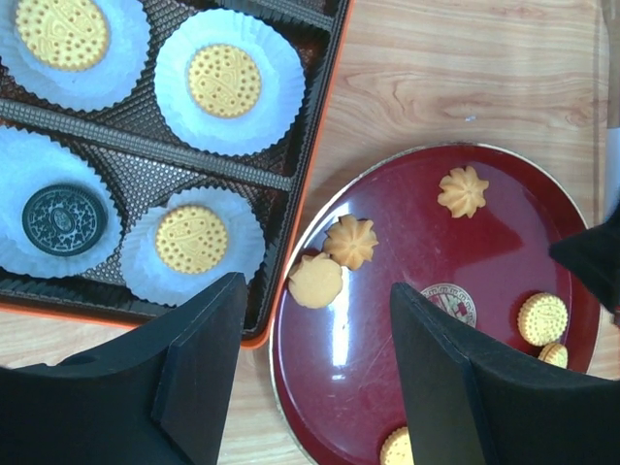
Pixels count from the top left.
- Which of the golden cookie @ (60, 23) or the round black cookie @ (63, 213) leaves more empty space between itself and the top of the image?
= the round black cookie
- Ignoring the half of the frame that the golden cookie @ (60, 23) is missing from, which half remains to look at, right or left?
= left
- To push the golden cookie @ (60, 23) off the farther of the photo's left and right edges, which side of it do I poke, left or right?
= left
